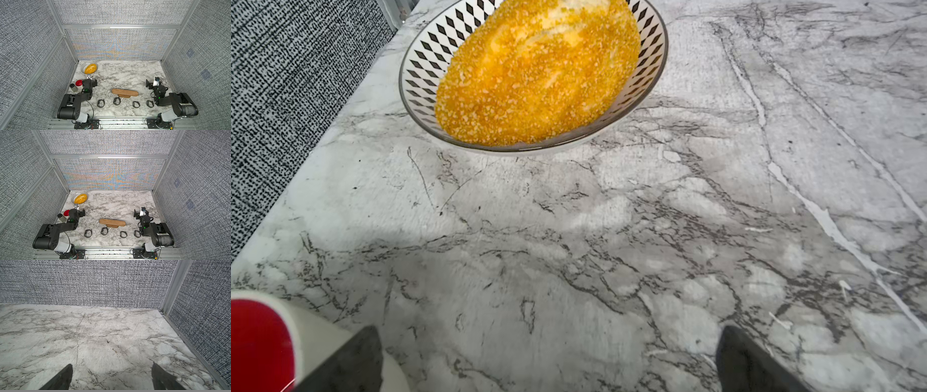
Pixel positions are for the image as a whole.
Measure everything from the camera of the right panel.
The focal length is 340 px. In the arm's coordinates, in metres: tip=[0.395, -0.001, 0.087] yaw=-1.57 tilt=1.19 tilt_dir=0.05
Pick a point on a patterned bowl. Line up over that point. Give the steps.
Patterned bowl: pixel (445, 30)
Going straight down, the gripper lands at: (561, 388)
Gap right in the image ≈ -0.092 m
Gap up in the image ≈ 0.252 m
Image right, in the arm's axes = (cos(yaw), sin(yaw)) = (cos(-1.57), sin(-1.57)) = (0.001, -1.000)
Image up, in the arm's axes = (-sin(yaw), cos(yaw)) = (1.000, 0.001)
Move = gap right * image right + gap up * image up = -0.092 * (0.001, -1.000) + 0.252 * (1.000, 0.001) = (0.252, 0.092) m
New position = tip + move = (0.395, -0.001) + (0.252, 0.092) = (0.647, 0.091) m
Length of the move = sqrt(0.252^2 + 0.092^2) = 0.268 m
Lined up already (within 0.02 m)? 0.268 >= 0.02, so no
